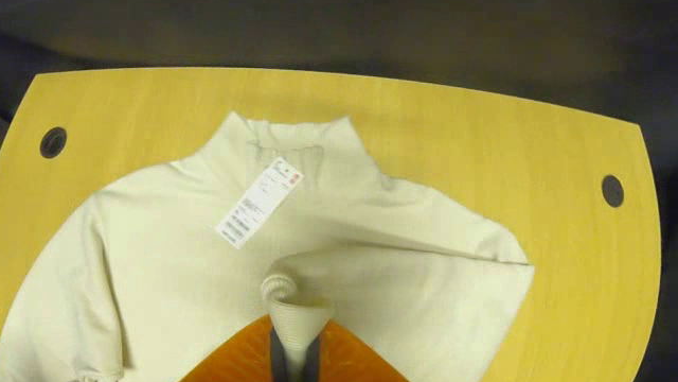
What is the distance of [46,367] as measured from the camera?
265mm

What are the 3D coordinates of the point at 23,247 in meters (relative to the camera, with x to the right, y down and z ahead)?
(-0.451, 0.105, 0.332)

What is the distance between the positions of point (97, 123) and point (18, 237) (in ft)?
0.792

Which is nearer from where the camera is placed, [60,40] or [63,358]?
[63,358]

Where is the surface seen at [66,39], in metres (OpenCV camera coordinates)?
(-0.428, -0.271, 0.362)

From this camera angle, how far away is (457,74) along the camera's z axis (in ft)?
1.449

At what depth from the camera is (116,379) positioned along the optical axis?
0.276 metres

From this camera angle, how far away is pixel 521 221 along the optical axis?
0.401 meters

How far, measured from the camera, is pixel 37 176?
0.372 m

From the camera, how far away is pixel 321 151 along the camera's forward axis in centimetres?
40.6

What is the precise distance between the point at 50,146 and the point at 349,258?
1.600 feet

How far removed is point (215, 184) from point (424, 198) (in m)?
0.247

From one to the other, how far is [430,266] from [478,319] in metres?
0.094

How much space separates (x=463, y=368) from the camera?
0.319 m

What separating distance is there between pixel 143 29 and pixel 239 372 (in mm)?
480

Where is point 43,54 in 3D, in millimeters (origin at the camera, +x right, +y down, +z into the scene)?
(-519, -273, 390)

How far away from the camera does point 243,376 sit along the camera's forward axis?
0.305 ft

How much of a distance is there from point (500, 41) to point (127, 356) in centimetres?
61.8

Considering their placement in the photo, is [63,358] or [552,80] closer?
[63,358]

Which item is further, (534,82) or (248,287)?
(534,82)

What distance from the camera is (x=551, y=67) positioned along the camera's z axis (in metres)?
0.379
